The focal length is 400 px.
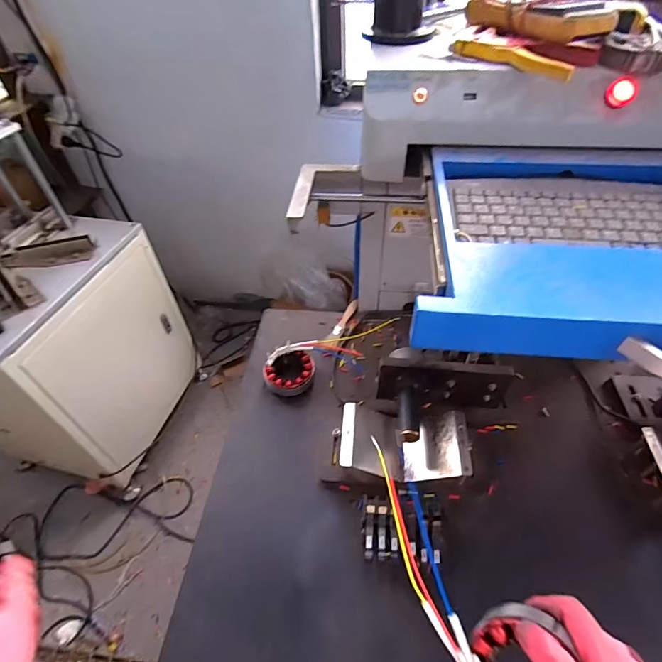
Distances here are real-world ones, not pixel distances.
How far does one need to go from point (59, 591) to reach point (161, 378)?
2.298 feet

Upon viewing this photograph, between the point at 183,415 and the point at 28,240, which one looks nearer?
the point at 28,240

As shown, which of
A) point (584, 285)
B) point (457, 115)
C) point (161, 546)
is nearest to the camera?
point (584, 285)

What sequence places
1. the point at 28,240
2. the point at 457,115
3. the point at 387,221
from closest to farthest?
the point at 457,115, the point at 387,221, the point at 28,240

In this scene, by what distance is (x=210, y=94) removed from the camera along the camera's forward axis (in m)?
1.542

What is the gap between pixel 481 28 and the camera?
0.535 metres

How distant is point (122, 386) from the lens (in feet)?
4.157

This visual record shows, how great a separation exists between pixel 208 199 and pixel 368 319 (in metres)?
1.319

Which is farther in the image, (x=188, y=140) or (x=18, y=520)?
(x=188, y=140)

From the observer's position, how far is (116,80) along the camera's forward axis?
1.392m

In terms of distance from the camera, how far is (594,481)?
60.7 cm

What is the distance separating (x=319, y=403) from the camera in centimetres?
69.5

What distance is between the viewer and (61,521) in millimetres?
1366

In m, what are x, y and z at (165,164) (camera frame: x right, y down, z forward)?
(-0.685, -0.691, 1.651)

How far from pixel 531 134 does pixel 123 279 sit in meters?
1.097

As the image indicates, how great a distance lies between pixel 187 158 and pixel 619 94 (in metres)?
1.604

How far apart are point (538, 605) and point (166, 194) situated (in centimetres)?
185.3

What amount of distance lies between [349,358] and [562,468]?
39.3cm

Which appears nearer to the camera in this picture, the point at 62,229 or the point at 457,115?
the point at 457,115

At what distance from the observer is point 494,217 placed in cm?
44.5

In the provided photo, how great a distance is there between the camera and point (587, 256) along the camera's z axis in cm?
37.3

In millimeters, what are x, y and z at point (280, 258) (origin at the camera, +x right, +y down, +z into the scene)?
(-194, -276, 1521)

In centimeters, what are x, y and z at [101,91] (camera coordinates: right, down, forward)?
(-79.8, -83.2, 138.1)
